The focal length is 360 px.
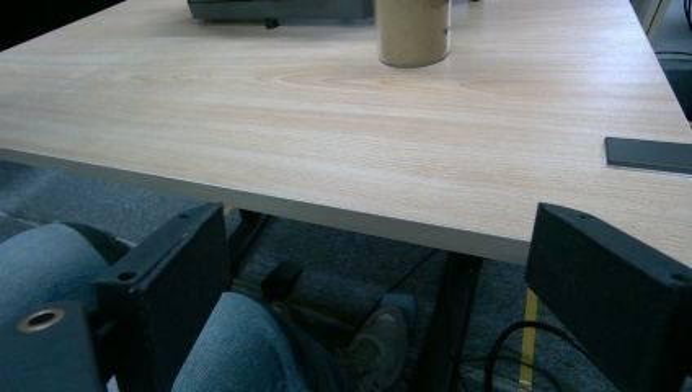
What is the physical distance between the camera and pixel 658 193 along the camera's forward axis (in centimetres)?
15.2

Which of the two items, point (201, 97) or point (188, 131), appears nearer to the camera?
point (188, 131)

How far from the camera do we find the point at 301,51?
1.100ft

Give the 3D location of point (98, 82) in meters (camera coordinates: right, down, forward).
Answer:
(-0.247, -0.113, 0.352)

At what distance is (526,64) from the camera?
25.3cm

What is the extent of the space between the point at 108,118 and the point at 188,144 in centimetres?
10.5

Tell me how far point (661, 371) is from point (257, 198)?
17.1cm

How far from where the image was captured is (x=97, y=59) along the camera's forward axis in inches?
15.94

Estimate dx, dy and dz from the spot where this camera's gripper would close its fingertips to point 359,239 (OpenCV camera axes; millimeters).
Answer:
(28, 104, 795)

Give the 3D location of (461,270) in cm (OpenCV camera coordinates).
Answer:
(25.5, 16.4, 78.1)

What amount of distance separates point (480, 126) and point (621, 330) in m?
0.16

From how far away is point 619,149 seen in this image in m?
0.17

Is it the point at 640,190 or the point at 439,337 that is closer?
the point at 640,190

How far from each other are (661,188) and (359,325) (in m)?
0.65

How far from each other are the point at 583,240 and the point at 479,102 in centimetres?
16.8

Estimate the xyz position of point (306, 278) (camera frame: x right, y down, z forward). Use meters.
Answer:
(-0.093, 0.196, 0.844)

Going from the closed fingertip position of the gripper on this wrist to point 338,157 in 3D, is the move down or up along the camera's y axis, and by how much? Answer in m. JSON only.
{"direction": "up", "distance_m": 0.029}

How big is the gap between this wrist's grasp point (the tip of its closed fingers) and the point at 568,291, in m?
0.06

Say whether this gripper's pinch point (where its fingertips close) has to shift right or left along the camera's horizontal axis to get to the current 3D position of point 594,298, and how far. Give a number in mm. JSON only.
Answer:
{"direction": "right", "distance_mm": 44}

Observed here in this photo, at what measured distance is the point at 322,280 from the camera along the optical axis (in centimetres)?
83.4

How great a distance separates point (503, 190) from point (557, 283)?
8.8cm

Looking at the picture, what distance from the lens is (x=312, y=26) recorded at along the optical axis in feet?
1.26

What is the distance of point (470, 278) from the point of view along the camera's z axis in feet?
2.51

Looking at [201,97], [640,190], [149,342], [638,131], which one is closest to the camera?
[149,342]

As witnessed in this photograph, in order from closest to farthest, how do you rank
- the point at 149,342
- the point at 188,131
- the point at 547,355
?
the point at 149,342, the point at 188,131, the point at 547,355

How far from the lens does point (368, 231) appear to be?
17.5 centimetres
